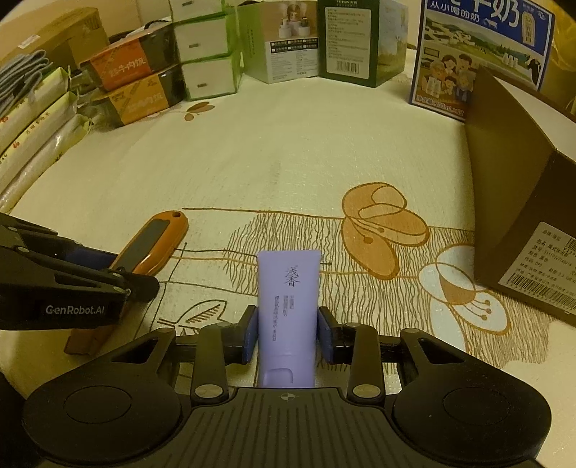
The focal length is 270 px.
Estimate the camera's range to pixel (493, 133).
~18.7 centimeters

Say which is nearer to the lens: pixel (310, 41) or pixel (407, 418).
pixel (407, 418)

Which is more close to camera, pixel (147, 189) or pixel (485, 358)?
pixel (485, 358)

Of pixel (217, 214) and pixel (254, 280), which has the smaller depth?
pixel (254, 280)

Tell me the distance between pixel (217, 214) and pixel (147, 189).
~10.5 centimeters

